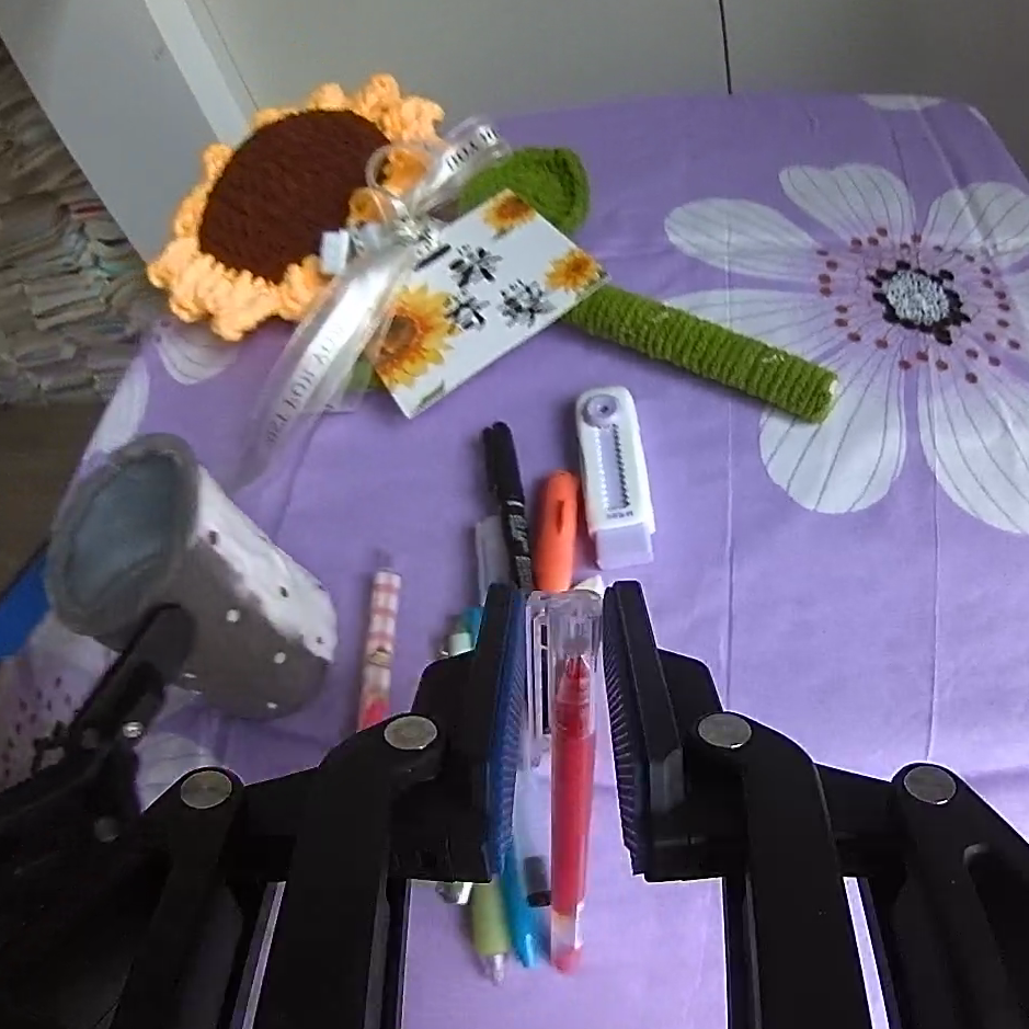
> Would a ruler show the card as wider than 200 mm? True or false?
False
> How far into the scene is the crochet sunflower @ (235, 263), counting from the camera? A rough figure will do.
348 mm
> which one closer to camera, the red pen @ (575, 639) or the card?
The red pen
